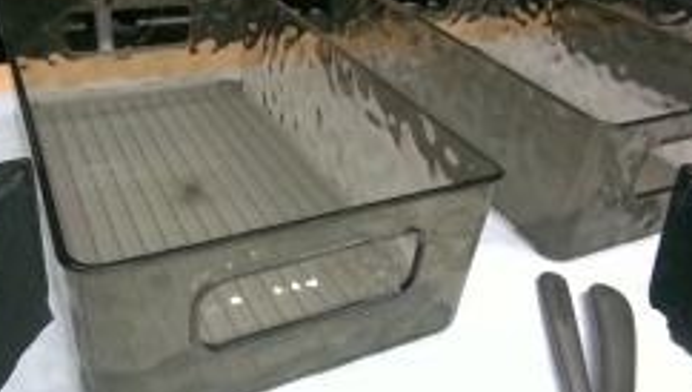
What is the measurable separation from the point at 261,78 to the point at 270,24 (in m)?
0.039

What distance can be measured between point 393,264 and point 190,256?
13.1cm

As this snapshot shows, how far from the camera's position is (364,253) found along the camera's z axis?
29.8cm

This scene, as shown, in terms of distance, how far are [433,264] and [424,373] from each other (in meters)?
0.045

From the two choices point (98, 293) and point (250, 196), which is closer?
point (98, 293)

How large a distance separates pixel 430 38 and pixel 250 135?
122 millimetres

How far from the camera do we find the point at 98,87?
0.397 metres

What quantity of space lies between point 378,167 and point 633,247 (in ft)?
0.469

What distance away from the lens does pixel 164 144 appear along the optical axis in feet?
1.178

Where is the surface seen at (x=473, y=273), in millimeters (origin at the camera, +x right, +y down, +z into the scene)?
(59, 36, 303)

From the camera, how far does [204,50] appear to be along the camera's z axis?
418 millimetres

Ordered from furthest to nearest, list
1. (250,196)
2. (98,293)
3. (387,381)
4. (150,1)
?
(150,1) > (250,196) > (387,381) > (98,293)

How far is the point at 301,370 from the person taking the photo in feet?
0.760

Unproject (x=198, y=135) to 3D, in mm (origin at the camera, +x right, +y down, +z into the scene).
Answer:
(-90, -37, 372)

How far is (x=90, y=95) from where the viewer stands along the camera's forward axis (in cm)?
39.5

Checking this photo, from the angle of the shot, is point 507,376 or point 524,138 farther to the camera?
point 524,138

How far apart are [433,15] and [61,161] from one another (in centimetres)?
33.0

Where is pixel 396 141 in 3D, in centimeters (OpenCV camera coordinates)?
(2.2, -2.5, 28.7)

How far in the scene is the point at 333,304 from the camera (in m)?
0.270

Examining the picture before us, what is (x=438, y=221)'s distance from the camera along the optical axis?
223mm

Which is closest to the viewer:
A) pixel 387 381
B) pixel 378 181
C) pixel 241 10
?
pixel 387 381

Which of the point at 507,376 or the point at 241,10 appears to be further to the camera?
the point at 241,10

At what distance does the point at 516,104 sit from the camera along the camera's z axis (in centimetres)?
31.4
